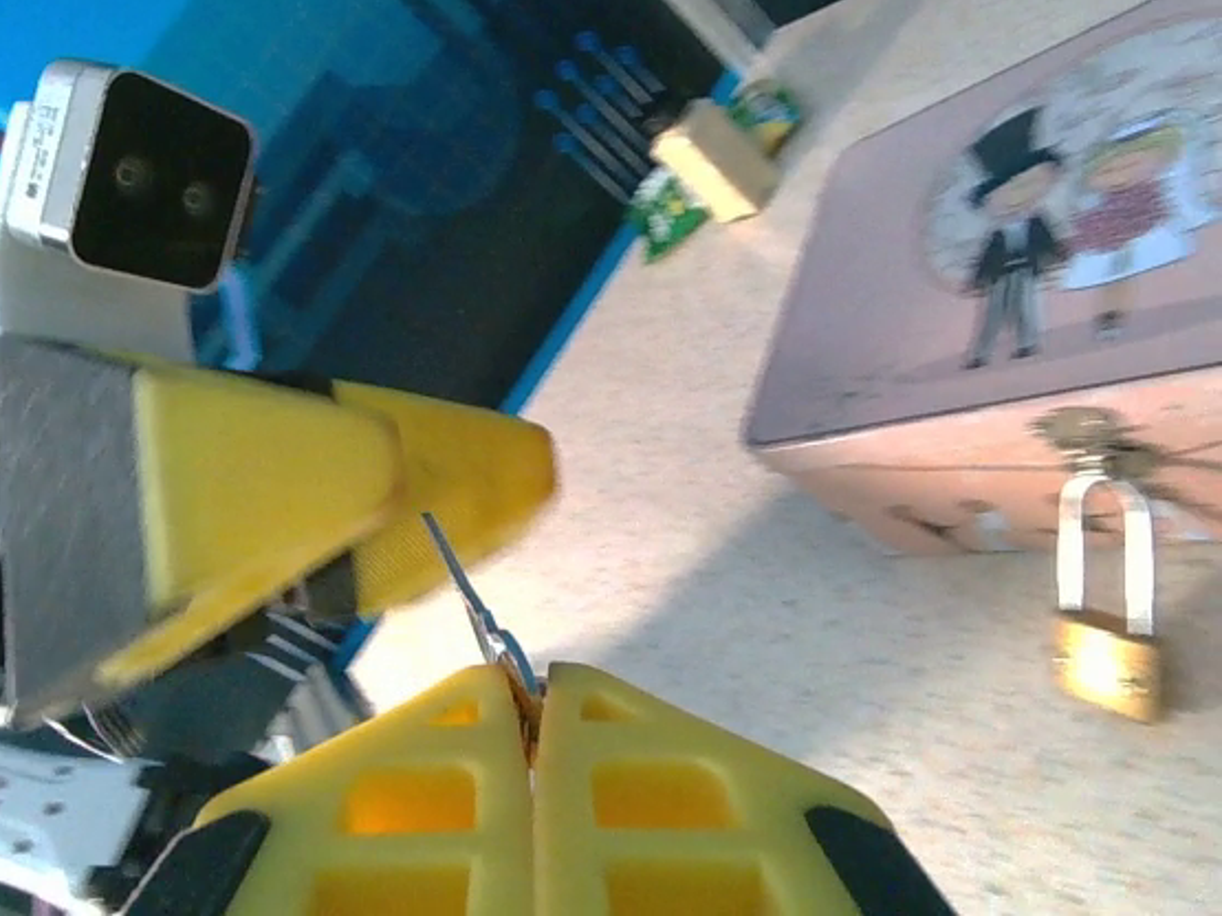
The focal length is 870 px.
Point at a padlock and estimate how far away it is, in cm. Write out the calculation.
Pixel: (1106, 652)
Opposite edges: (1108, 474), (1108, 707)
Apparent size = 707 − 474 = 233 px
True size ≈ 7.3 cm
Depth = focal length × true size / apparent size = 870 × 7.3 / 233 = 27.3 cm
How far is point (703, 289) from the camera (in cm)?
62.4
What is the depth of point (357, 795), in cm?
7.0
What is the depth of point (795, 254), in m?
0.56
